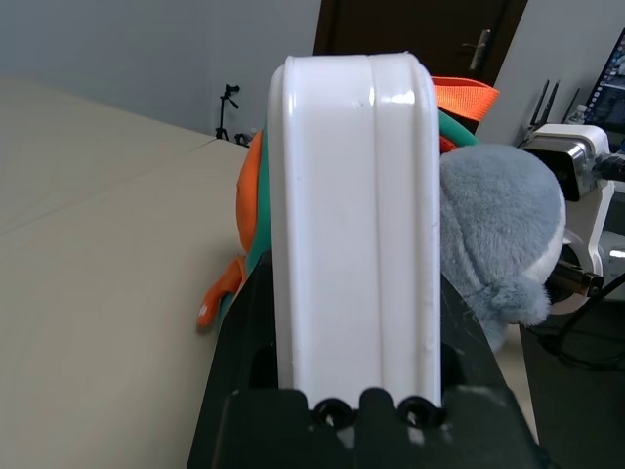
What's the distance from my viewpoint to pixel 3,266?
1. 37.6cm
2. 77.0cm

1. 37.6cm

how far away is pixel 314,188 from the camera in this shot
1. 4.9cm
2. 10.3cm
3. 15.0cm
4. 7.1cm

4. 7.1cm

Is pixel 332,117 located more distant from the camera compared to pixel 534,309?
1. No
2. Yes

1. No

How far is pixel 390,362 from me, looking through this camera?
1. 7.2cm
2. 4.5cm

1. 7.2cm

Calculate the distance from pixel 343,442 to pixel 314,188.
1. 7.5cm
2. 13.2cm
3. 23.2cm
4. 4.3cm

4. 4.3cm

What's the distance from my viewpoint to pixel 343,442?
1. 6.0cm
2. 12.8cm
3. 2.8cm

1. 6.0cm

